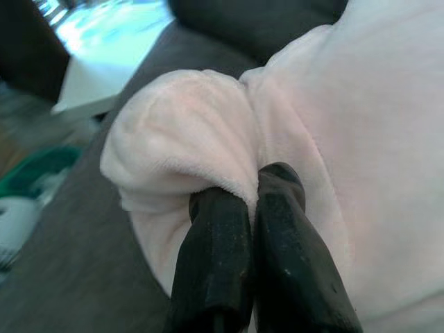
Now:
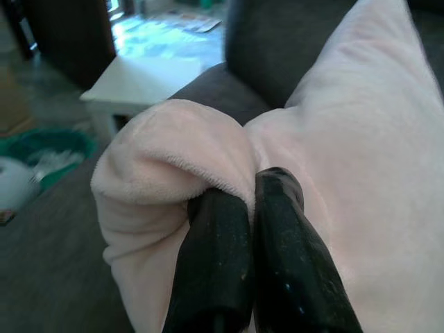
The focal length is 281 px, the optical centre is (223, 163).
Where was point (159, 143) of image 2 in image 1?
moved
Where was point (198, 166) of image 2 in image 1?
moved
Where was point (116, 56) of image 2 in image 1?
[72, 56]
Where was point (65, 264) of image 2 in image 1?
[78, 281]
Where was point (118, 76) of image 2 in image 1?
[82, 76]
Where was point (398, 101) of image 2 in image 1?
out of view
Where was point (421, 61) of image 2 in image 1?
out of view
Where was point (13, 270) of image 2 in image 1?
[31, 304]
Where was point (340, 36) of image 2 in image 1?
out of view
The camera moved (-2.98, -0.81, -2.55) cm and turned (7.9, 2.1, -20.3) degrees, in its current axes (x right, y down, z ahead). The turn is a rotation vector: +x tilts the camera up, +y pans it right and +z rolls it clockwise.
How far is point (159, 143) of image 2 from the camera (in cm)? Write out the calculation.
In image 1: it moved, so can't triangulate
Estimated depth ≈ 7.8 cm
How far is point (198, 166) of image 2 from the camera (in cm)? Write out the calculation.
In image 1: it moved, so can't triangulate
Estimated depth ≈ 7.4 cm
